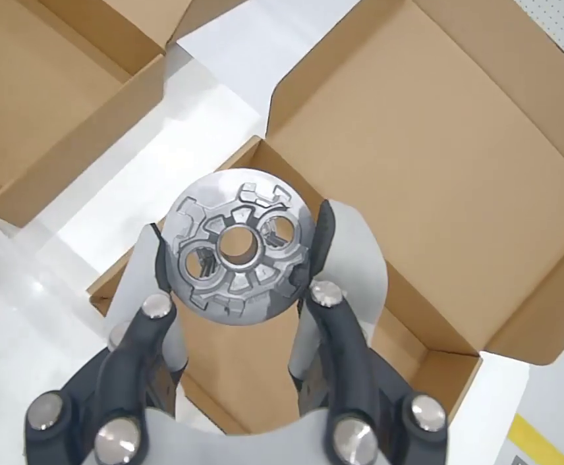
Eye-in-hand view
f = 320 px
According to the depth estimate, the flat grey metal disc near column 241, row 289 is 12.0 cm from the camera.
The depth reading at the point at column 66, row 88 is 31.1 cm.
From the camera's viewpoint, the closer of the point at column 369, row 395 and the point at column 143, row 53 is the point at column 369, row 395.
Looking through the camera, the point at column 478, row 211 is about 31.8 cm away.
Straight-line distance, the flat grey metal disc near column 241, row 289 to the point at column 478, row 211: 28.9 cm.
